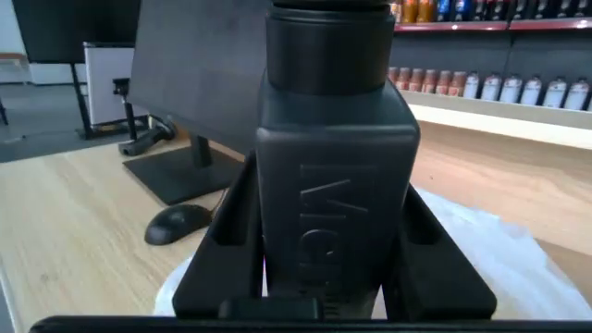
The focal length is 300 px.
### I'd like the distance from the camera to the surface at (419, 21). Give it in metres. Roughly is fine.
1.80 metres

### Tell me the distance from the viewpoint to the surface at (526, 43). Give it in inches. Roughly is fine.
64 inches

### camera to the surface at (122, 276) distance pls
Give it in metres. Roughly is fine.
0.37 metres

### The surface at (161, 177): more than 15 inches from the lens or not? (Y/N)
Y

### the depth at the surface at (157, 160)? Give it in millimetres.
719 millimetres

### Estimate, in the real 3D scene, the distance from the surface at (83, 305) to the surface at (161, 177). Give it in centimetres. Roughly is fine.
34 centimetres

